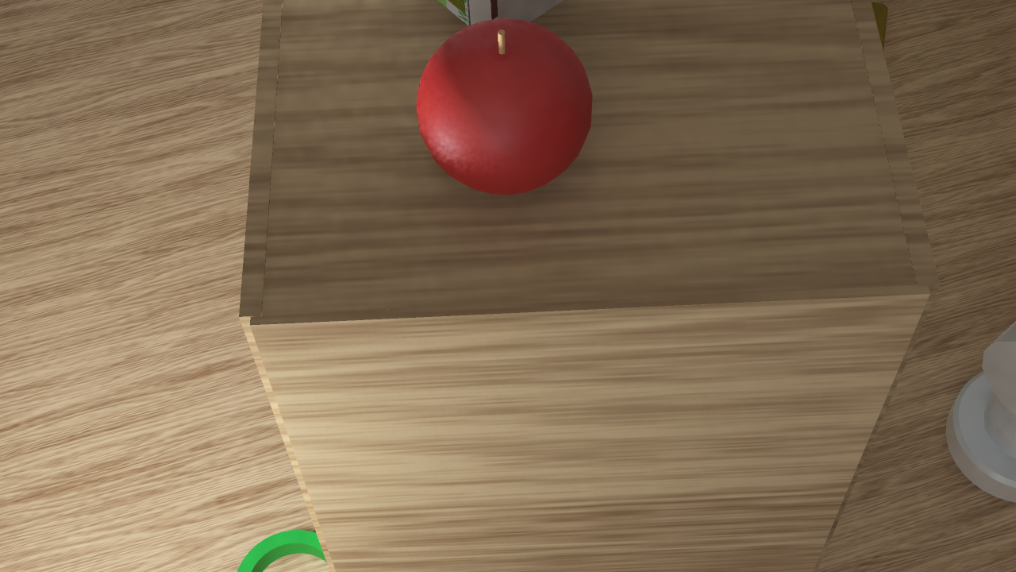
farther of the surface at column 884, row 5 and the surface at column 890, row 556 = the surface at column 884, row 5
spatial distance the surface at column 1003, row 490 to the surface at column 890, row 556 = 0.4 ft
the surface at column 990, row 379 camera range = 3.8 ft
